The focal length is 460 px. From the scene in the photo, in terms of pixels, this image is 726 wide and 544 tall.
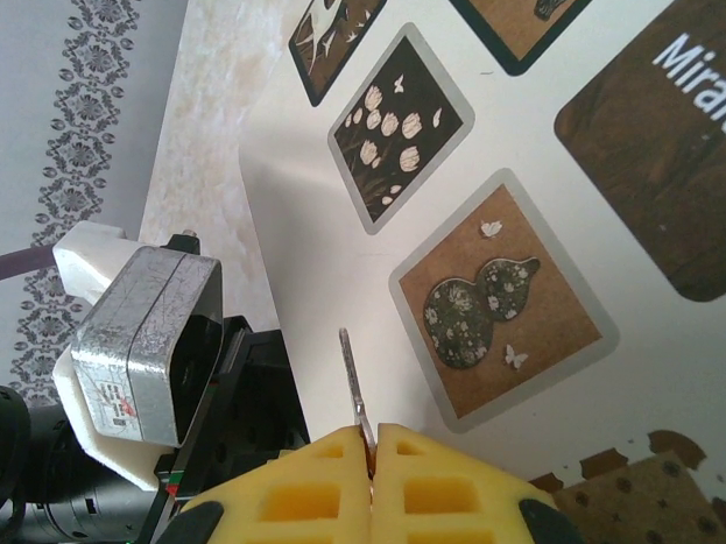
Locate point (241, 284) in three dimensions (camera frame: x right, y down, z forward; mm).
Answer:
(-92, 10, 350)

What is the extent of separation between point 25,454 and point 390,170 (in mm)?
162

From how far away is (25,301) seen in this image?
593mm

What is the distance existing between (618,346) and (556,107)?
0.134ft

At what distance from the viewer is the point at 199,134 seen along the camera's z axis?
17.94 inches

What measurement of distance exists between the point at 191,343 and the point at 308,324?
33mm

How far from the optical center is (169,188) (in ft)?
1.67

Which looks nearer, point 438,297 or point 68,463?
point 438,297

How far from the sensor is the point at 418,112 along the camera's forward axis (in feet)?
0.34

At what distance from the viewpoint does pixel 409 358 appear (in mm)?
100

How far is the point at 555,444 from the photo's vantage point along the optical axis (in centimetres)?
7.6

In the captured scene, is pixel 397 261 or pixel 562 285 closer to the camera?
pixel 562 285

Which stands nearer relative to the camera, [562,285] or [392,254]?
[562,285]

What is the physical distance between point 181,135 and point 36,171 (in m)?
0.21

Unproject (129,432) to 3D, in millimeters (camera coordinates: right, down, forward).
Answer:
(-61, 42, 119)

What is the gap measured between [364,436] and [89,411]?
0.255ft

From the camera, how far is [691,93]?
6.2cm

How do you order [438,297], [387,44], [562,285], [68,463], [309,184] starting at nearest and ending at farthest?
1. [562,285]
2. [438,297]
3. [387,44]
4. [309,184]
5. [68,463]

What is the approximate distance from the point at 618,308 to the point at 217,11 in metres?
0.50

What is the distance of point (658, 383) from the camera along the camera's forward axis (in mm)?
64

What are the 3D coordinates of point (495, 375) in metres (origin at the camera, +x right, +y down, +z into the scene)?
(0.024, 0.019, 0.083)

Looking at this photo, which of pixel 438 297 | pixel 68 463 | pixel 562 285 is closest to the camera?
pixel 562 285

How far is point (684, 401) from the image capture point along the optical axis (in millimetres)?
62
